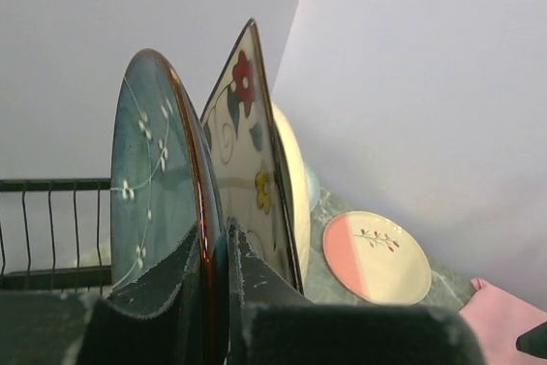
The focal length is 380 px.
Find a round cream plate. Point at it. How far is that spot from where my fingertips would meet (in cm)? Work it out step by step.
Where the fingertips would meet: at (221, 231), depth ≈ 14.9 cm
Round cream plate: at (372, 256), depth ≈ 71.2 cm
Forward = object depth - fingertip depth = 71.2 - 14.9 = 56.3 cm
Right of the fingertips ≈ 26.1 cm
Down from the fingertips ≈ 11.3 cm
Distance = √(forward² + right² + down²) = √(56.3² + 26.1² + 11.3²) = 63.1 cm
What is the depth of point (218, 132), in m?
0.327
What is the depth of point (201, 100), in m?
0.647
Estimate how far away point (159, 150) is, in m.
0.216
